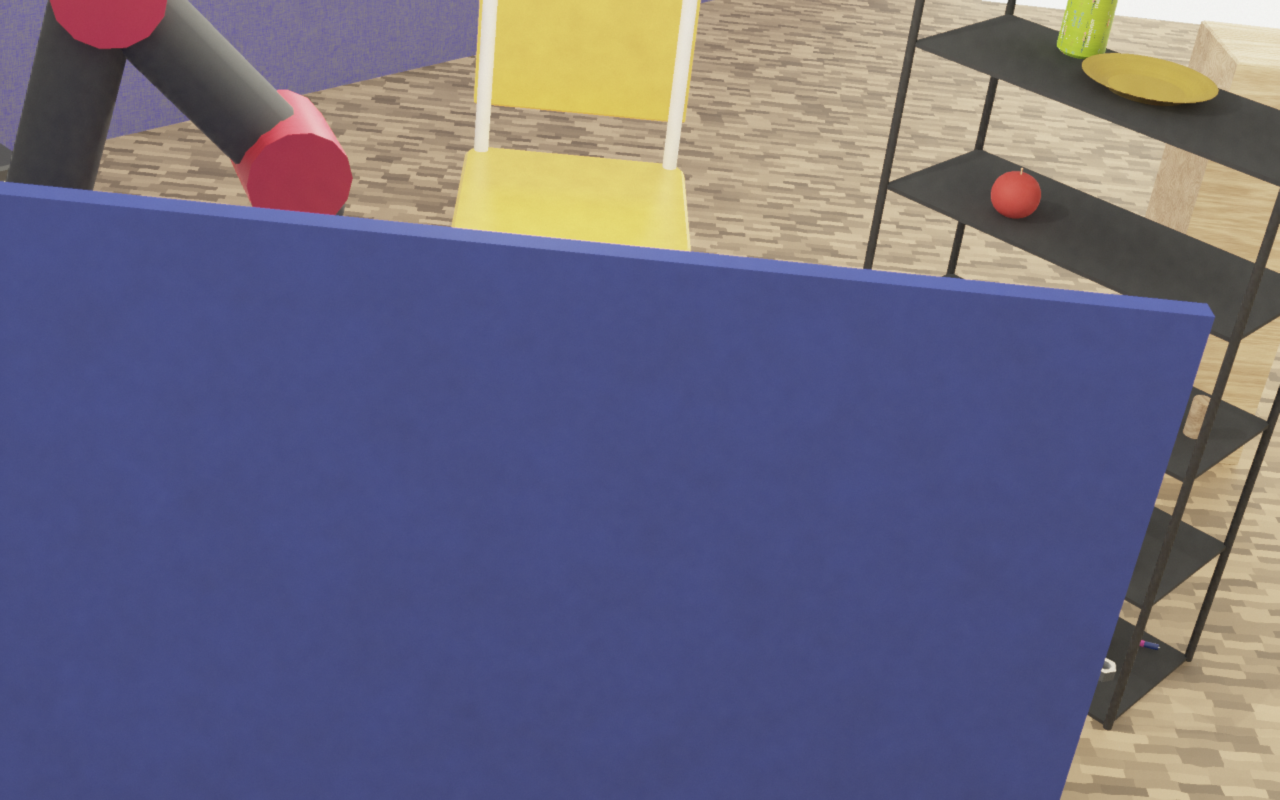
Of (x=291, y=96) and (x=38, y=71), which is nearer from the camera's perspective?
(x=38, y=71)

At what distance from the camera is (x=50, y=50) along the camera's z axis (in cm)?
154.1

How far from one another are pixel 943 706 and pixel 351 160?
10.761 feet

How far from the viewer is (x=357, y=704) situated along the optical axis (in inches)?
54.75

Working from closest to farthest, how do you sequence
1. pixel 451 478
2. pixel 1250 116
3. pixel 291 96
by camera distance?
pixel 451 478, pixel 291 96, pixel 1250 116

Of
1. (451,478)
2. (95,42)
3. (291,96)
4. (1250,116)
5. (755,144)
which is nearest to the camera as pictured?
(451,478)

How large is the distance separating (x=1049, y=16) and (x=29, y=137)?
201.61 inches

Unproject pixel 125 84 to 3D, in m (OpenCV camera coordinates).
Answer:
(-1.314, -0.806, 4.302)

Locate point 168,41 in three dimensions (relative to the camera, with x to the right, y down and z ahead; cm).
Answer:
(-43.5, -33.1, 155.3)

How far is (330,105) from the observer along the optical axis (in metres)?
4.68

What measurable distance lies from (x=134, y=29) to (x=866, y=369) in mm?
762

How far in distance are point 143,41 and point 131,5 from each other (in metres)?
0.04

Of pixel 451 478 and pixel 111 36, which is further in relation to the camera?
pixel 111 36

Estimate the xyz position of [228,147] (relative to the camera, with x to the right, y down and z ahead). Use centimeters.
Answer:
(-39.7, -24.4, 162.5)

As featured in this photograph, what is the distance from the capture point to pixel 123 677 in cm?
137.9

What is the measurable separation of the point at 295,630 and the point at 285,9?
351.0 centimetres

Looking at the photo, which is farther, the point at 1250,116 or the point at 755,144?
the point at 755,144

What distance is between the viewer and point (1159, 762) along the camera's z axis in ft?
8.90

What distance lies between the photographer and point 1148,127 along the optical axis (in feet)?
7.88

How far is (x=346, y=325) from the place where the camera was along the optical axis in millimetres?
1207

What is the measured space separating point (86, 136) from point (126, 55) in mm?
85

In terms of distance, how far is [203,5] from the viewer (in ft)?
14.33

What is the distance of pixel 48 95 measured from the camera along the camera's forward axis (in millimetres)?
1556
